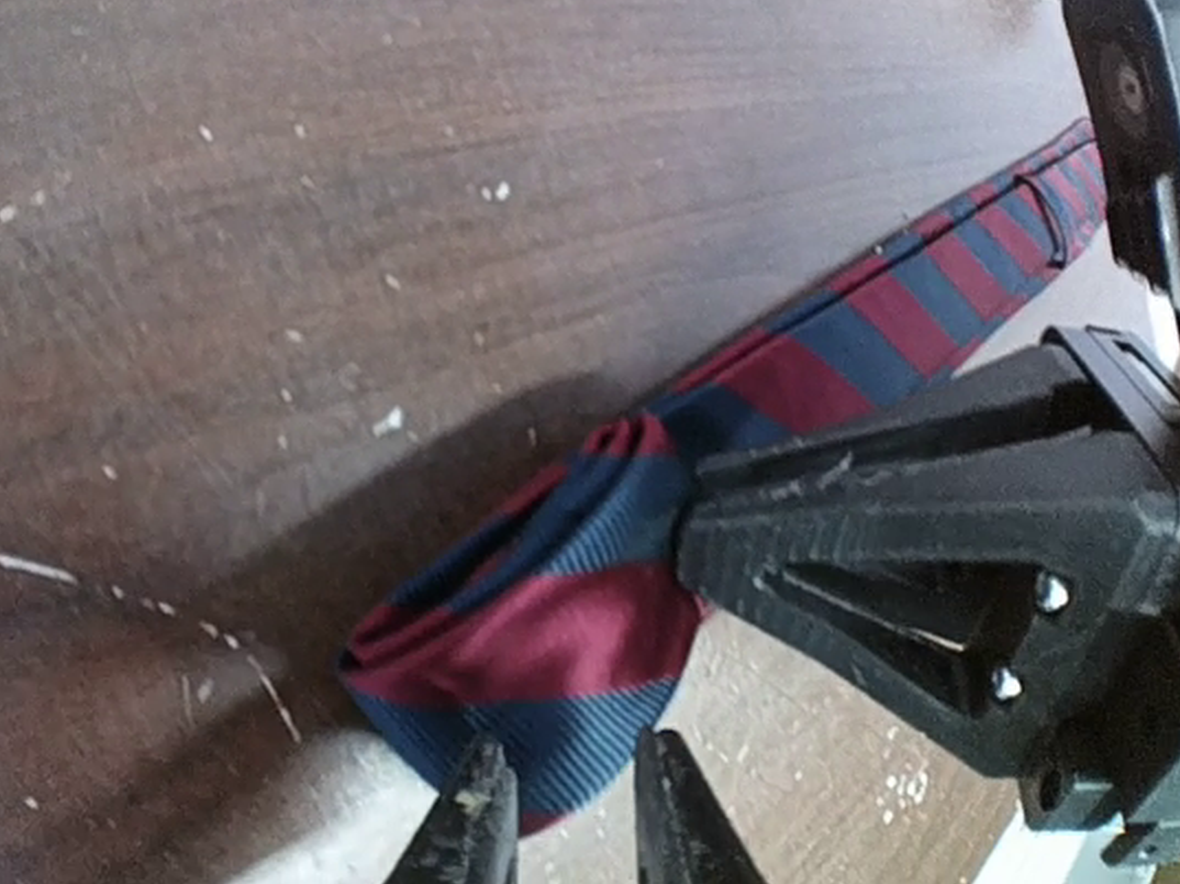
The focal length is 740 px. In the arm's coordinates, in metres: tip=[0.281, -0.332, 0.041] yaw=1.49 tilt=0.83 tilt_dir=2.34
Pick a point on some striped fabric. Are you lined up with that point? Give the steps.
Striped fabric: at (546, 634)
Going straight down, the gripper lands at: (534, 739)
Gap right in the image ≈ 0.003 m
Gap up in the image ≈ 0.016 m
Image right, in the arm's axes = (cos(yaw), sin(yaw)) = (cos(1.49), sin(1.49)) = (0.081, 0.997)
Image up, in the arm's axes = (-sin(yaw), cos(yaw)) = (-0.997, 0.081)
Move = gap right × image right + gap up × image up = 0.003 × (0.081, 0.997) + 0.016 × (-0.997, 0.081) = (-0.016, 0.004) m
New position = tip + move = (0.281, -0.332) + (-0.016, 0.004) = (0.265, -0.328) m
Length of the move = √((-0.016)² + 0.004²) = 0.016 m
Lined up (within 0.02 m)? 0.016 < 0.02, so yes
